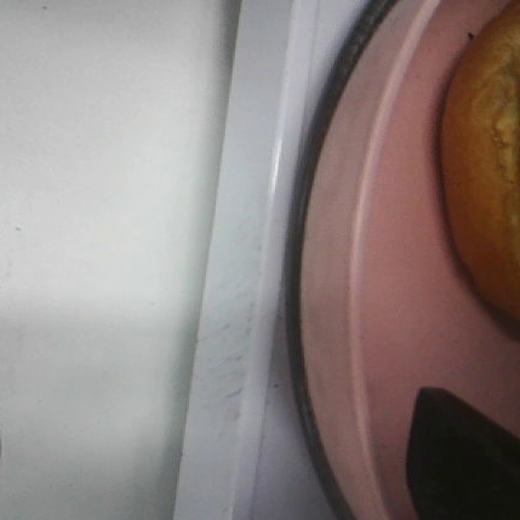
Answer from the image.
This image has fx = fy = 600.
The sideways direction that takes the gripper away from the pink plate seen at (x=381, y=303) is left.
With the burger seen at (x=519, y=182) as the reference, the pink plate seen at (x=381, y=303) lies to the left in the picture.
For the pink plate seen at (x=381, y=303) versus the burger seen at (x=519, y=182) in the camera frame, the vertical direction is down.
